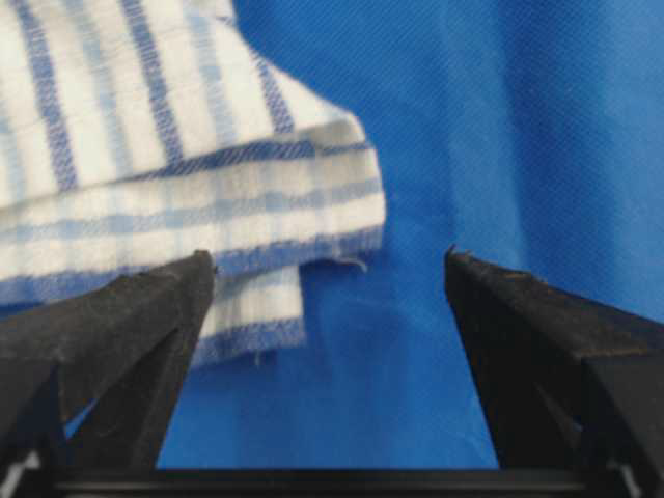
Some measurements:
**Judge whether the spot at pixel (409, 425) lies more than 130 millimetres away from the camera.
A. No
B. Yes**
B.

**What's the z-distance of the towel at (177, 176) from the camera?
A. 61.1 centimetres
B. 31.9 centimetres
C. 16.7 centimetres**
C.

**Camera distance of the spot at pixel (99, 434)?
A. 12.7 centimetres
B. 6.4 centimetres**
A.

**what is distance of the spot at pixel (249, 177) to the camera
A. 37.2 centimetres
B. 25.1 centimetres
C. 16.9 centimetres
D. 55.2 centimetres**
C.

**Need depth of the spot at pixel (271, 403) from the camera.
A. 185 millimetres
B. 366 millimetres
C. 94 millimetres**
A.

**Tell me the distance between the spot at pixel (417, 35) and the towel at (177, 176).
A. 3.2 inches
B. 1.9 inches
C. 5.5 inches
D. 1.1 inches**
A.

